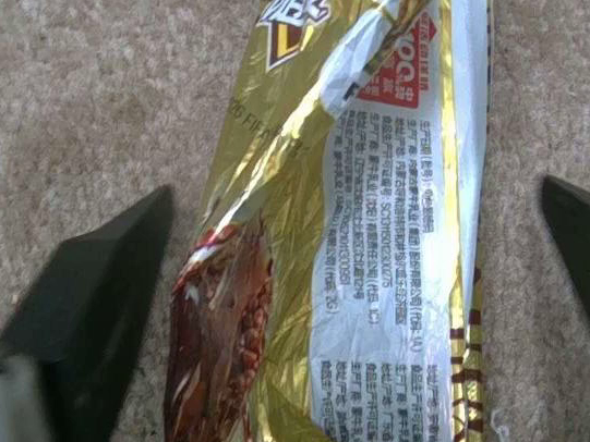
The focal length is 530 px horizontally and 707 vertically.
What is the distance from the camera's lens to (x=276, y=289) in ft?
0.36

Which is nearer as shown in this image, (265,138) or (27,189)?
(265,138)

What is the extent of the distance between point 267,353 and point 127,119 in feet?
0.19

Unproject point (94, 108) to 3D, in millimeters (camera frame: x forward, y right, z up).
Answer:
(131, -49, 21)

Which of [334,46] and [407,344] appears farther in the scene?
[407,344]

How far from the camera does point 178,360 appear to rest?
92 mm

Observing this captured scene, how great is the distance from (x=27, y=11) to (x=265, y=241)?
81 mm

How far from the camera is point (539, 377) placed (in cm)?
12.7

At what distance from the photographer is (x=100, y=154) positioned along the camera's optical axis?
5.11 inches

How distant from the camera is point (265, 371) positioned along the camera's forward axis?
0.11 m

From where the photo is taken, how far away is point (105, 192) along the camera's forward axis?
128 mm

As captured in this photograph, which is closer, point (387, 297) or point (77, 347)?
point (77, 347)

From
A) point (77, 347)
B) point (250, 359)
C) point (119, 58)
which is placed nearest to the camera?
point (77, 347)

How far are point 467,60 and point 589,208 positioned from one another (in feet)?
0.12

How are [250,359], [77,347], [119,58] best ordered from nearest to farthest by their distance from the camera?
1. [77,347]
2. [250,359]
3. [119,58]

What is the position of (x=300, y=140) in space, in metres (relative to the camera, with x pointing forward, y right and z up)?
(0.091, 0.001, 0.010)

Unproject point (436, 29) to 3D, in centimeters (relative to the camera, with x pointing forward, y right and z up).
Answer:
(12.5, 3.4, 3.4)

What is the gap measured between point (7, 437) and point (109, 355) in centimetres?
2.3

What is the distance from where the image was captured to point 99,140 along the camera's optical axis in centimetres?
13.0

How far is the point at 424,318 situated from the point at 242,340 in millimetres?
42

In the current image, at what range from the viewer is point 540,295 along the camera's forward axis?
0.424ft

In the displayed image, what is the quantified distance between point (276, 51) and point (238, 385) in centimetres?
4.8

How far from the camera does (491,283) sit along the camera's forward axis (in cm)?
12.9
